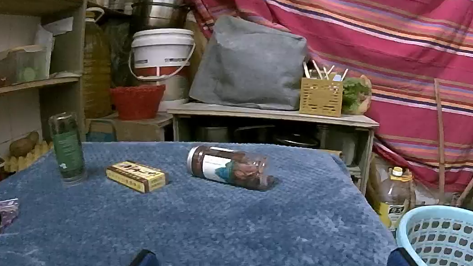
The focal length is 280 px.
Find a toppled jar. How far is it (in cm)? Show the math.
Location: (226, 166)
Edges: (228, 183), (235, 149)
Apparent span = √((235 − 228)² + (183 − 149)²) = 35 px
True span ≈ 5.8 cm
Distance from the camera = focal length × true span / apparent span = 280 × 5.8 / 35 = 46.4 cm
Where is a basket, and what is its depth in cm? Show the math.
Location: (321, 96)
Edges: (300, 95), (342, 99)
Apparent span = √((342 − 300)² + (99 − 95)²) = 42 px
True span ≈ 15.1 cm
Distance from the camera = focal length × true span / apparent span = 280 × 15.1 / 42 = 100.7 cm
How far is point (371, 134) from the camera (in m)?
0.954
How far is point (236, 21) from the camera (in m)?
1.018
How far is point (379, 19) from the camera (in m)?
1.169
